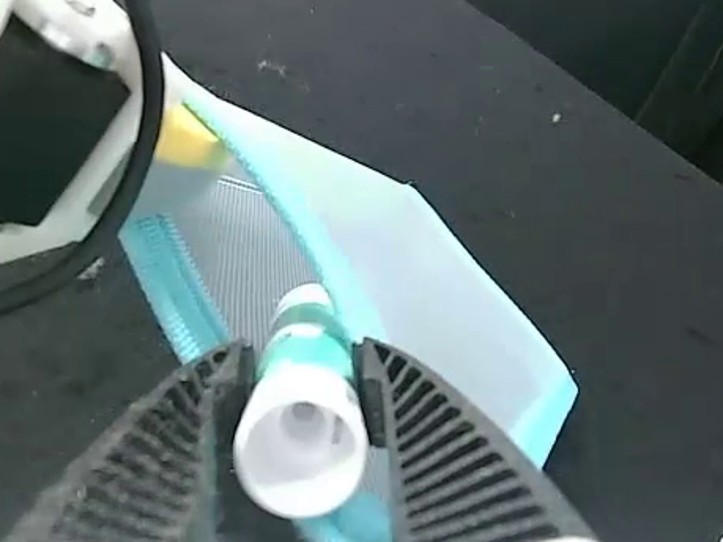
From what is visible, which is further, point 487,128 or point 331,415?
point 487,128

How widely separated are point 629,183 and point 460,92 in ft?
0.368

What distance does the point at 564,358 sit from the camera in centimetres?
32.8

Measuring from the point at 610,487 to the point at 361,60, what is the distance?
0.272 metres

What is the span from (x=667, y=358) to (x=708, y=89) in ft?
1.450

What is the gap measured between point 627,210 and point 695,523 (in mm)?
172

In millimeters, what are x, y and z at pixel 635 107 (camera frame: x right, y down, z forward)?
(279, -166, 728)

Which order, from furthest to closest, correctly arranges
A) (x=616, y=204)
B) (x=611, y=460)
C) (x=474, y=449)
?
(x=616, y=204)
(x=611, y=460)
(x=474, y=449)

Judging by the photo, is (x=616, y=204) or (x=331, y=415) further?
(x=616, y=204)

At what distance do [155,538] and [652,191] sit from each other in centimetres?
39.1

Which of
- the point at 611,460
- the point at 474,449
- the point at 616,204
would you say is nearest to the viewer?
the point at 474,449

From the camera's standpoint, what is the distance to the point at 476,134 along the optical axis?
41.1cm

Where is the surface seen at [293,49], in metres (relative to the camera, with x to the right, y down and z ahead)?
(-0.041, -0.133, 0.420)

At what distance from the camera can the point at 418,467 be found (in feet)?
0.324

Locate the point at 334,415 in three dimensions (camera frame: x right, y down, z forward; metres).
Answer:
(-0.004, 0.024, 0.119)

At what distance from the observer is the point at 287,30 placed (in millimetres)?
430

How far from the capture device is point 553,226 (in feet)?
1.246

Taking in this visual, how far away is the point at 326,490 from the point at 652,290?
0.295 m

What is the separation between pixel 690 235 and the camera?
1.315 ft

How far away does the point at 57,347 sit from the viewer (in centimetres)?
27.2

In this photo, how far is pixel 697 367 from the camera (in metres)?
0.344

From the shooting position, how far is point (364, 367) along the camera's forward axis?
124 mm

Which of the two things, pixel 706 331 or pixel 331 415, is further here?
pixel 706 331
